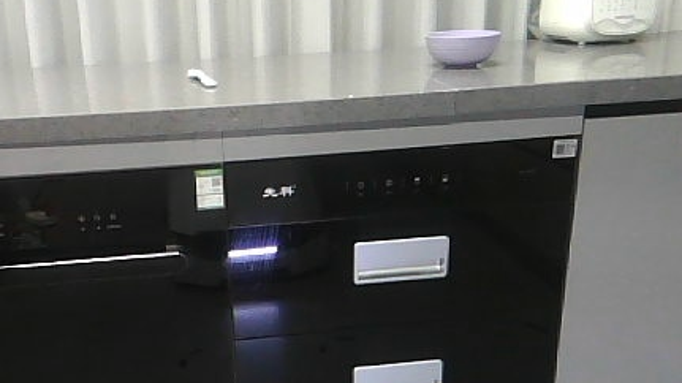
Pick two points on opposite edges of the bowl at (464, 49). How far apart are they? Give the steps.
Actual span: about 11.1 cm
Opposite edges: (429, 49), (494, 49)
Apparent span = 494 - 429 = 65 px
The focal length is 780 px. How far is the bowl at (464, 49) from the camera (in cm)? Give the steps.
Depth = focal length * actual span / apparent span = 780 * 11.1 / 65 = 133.2 cm
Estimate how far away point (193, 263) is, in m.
1.276
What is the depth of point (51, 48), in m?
1.757
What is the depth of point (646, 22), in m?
1.639
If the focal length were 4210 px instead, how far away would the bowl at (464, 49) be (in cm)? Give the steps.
Depth = focal length * actual span / apparent span = 4210 * 11.1 / 65 = 718.9 cm
